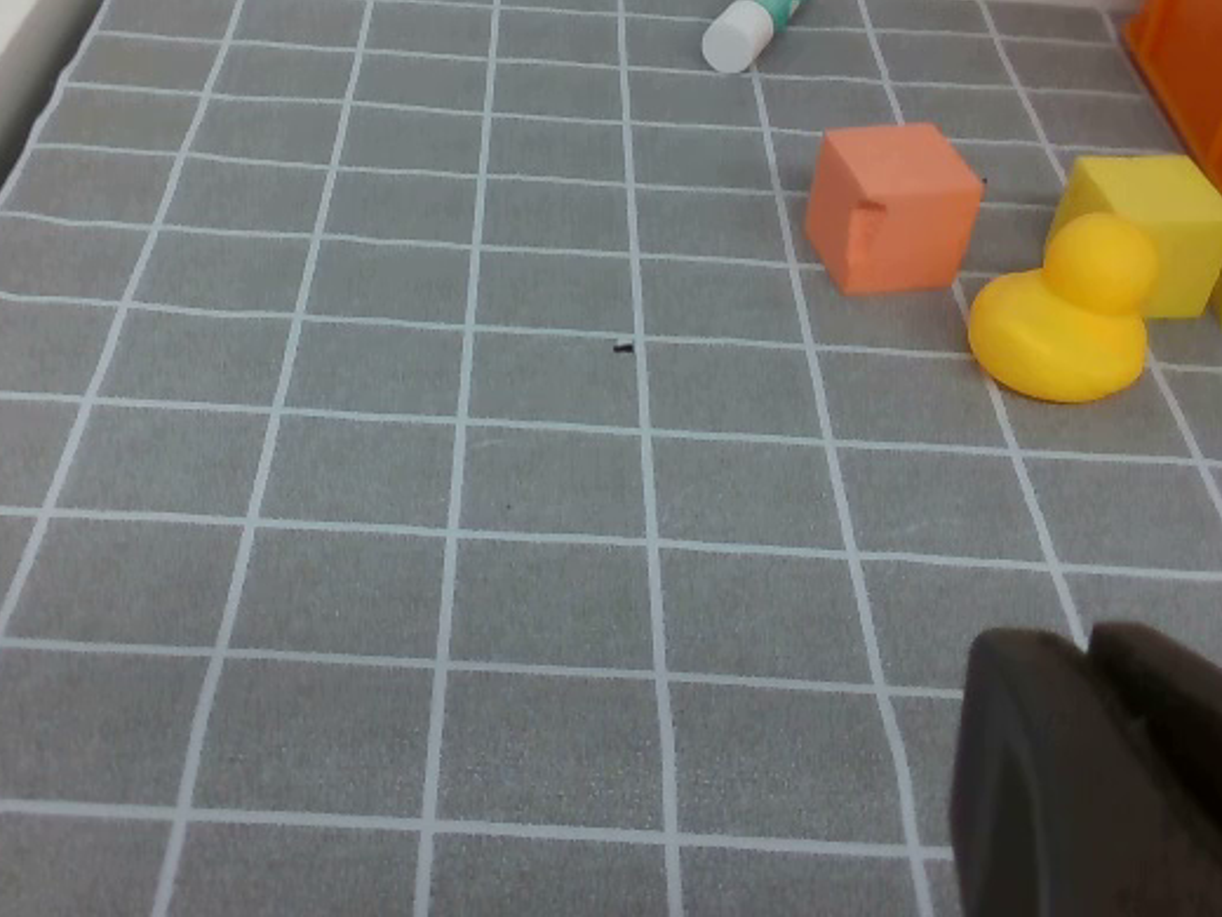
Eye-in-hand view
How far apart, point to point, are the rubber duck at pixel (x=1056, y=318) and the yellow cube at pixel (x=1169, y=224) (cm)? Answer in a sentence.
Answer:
My estimate is 5.2 centimeters.
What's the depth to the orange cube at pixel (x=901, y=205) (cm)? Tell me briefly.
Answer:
Looks like 45.5 centimeters.
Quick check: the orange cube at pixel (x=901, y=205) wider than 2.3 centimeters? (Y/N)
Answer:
Y
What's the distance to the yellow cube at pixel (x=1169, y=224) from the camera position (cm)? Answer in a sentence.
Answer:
It's 43.9 centimeters away.
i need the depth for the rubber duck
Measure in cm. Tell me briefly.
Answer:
Somewhere near 42.4 centimeters.
